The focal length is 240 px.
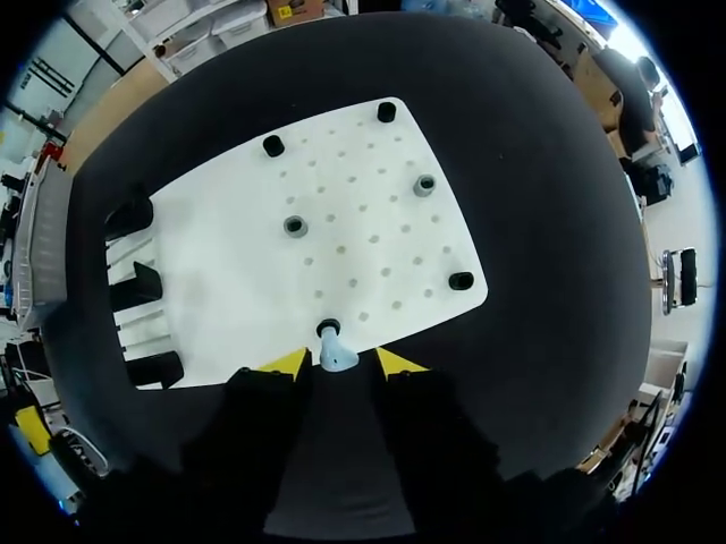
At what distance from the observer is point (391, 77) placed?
15.5cm

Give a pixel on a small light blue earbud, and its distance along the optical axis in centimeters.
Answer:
[337, 358], 10.0 centimeters

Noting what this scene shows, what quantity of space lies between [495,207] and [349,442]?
0.192 meters

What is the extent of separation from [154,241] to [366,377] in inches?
7.28

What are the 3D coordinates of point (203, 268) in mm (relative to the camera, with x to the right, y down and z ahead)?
(-97, 2, 139)

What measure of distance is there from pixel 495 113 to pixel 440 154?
3.31 inches

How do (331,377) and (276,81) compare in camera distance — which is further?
(276,81)

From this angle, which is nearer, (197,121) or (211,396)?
(211,396)

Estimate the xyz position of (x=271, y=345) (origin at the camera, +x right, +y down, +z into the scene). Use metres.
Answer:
(-0.047, 0.049, 0.134)

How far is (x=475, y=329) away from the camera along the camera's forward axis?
0.448 feet

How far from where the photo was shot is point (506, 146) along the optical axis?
147 mm

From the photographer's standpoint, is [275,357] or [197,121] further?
[197,121]

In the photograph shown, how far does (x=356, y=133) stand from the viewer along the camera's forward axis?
144 millimetres

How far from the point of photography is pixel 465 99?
15.1 centimetres

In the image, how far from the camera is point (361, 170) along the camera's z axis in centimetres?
14.1

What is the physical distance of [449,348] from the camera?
136mm

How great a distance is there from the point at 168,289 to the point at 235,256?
65mm

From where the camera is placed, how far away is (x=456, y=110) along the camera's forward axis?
0.150 m
